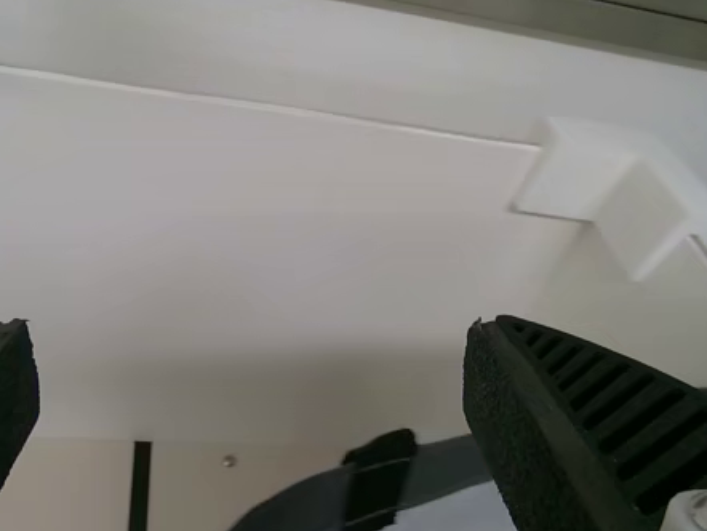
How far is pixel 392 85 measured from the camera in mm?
586

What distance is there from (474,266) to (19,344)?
448 mm

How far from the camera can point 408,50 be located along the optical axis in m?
0.565

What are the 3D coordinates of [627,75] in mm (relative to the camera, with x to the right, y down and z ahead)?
(257, -178, 625)

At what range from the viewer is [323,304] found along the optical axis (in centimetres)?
52.6

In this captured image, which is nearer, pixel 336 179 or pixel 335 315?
pixel 336 179

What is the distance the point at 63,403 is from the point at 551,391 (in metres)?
0.575

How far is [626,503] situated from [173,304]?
461 mm

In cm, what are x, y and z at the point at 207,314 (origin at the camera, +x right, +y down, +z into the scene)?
(-12.1, 4.1, 51.1)

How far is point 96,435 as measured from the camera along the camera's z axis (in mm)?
611

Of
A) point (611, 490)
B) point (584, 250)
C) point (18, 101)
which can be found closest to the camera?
point (611, 490)

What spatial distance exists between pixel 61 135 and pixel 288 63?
9.18 inches

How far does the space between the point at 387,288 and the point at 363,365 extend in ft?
0.345

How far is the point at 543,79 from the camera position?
610mm

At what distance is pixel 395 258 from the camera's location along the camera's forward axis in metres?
0.502

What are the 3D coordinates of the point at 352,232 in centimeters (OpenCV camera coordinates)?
(-0.2, -2.4, 47.5)

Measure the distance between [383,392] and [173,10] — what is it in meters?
0.397

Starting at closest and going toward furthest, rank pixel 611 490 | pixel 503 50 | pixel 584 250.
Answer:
pixel 611 490 → pixel 584 250 → pixel 503 50

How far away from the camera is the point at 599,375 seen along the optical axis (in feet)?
0.305

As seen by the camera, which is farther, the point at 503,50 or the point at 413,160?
the point at 503,50

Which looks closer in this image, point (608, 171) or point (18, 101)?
point (18, 101)

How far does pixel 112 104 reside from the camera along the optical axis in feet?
1.221

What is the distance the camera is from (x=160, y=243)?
451mm
